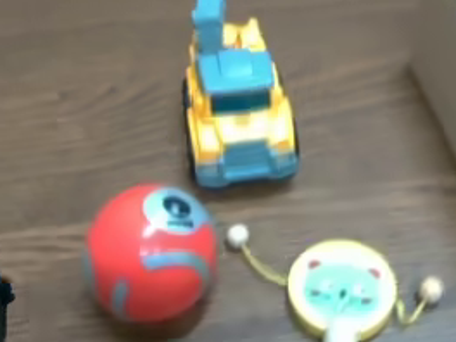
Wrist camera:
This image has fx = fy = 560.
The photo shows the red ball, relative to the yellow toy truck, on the left.
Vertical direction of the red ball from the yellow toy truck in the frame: down
